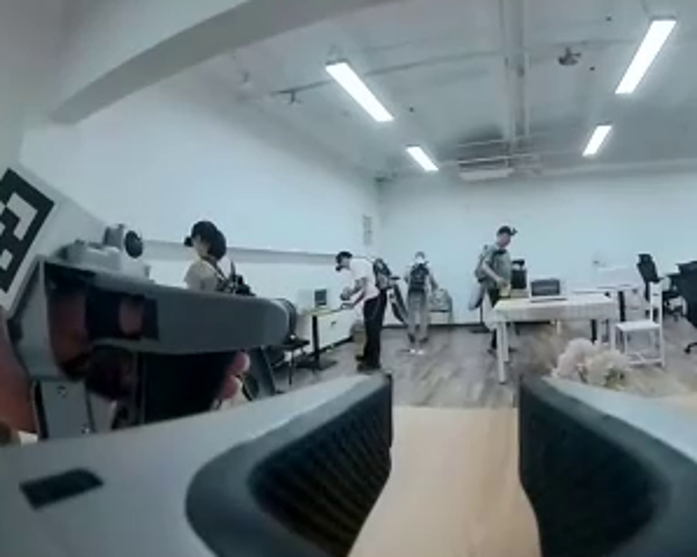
Q1. The spot at pixel <658, 266> vs the flowers at <590, 364>, which is nearer the lens?
A1. The flowers at <590, 364>.

Q2. ok so the spot at pixel <560, 308> and the spot at pixel <234, 343>, which one is further away from the camera in this shot
A2. The spot at pixel <560, 308>.

Q3. Tell me how far into the scene the spot at pixel <628, 168> sits, measured from the camera. In meters, please.
A3. 4.35 metres.

Q4. Compute the depth of the spot at pixel <203, 106> in camera coordinates. In meters, please.
A4. 3.26 metres.

Q5. Give me the range from the camera to the spot at pixel <458, 159>. In meters, please.
A5. 5.44 metres.

Q6. How far from the spot at pixel <560, 308> is the flowers at <590, 364>, in meters?
A6. 2.80 metres.

Q7. At what distance from the camera does the spot at pixel <579, 12> appear, in meters?
A7. 2.24 metres.

